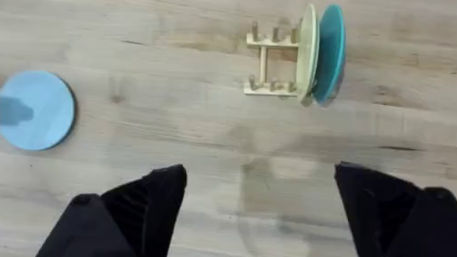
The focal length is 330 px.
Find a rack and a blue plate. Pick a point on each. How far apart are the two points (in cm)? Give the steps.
Rack: at (272, 61), depth ≈ 46.5 cm
Blue plate: at (35, 110), depth ≈ 47.1 cm
Difference in the image plane ≈ 34.5 cm
Depth difference = 47.1 − 46.5 = 0.6 cm
Distance = √(difference in the image plane² + depth difference²) = √(34.5² + 0.6²) = 34.5 cm
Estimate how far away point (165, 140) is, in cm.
46.8
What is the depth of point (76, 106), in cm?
47.4
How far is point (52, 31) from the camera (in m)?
0.479
